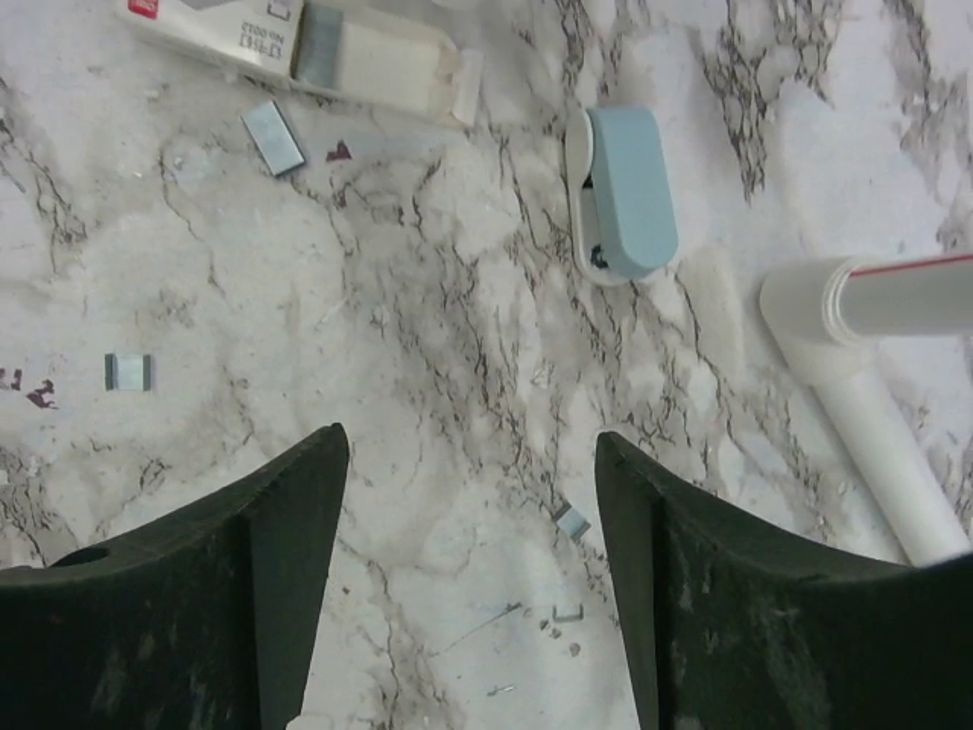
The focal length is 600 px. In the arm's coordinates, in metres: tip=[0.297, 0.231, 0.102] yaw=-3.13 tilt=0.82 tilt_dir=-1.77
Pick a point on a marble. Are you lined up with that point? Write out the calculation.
Marble: at (393, 292)
Going straight down, the gripper lands at: (428, 403)
Offset right in the picture ≈ -0.012 m
Offset up in the picture ≈ 0.044 m
Picture right, in the arm's axes = (cos(yaw), sin(yaw)) = (cos(-3.13), sin(-3.13)) = (-1.000, -0.012)
Picture up, in the arm's axes = (-sin(yaw), cos(yaw)) = (0.012, -1.000)
Move = offset right × picture right + offset up × picture up = -0.012 × (-1.000, -0.012) + 0.044 × (0.012, -1.000) = (0.013, -0.044) m
Target = tip + move = (0.297, 0.231) + (0.013, -0.044) = (0.310, 0.187) m
Distance to move = √(0.013² + (-0.044)²) = 0.046 m
Lined up (within 0.02 m)? 0.046 ≥ 0.02, so no
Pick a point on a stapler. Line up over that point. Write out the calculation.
Stapler: at (619, 198)
Going straight down, the gripper lands at: (428, 403)
Offset right in the picture ≈ 0.063 m
Offset up in the picture ≈ 0.073 m
Picture right, in the arm's axes = (cos(yaw), sin(yaw)) = (cos(-3.13), sin(-3.13)) = (-1.000, -0.012)
Picture up, in the arm's axes = (-sin(yaw), cos(yaw)) = (0.012, -1.000)
Move = offset right × picture right + offset up × picture up = 0.063 × (-1.000, -0.012) + 0.073 × (0.012, -1.000) = (-0.062, -0.074) m
Target = tip + move = (0.297, 0.231) + (-0.062, -0.074) = (0.235, 0.157) m
Distance to move = √((-0.062)² + (-0.074)²) = 0.097 m
Lined up before moving (within 0.02 m)? 0.097 ≥ 0.02, so no
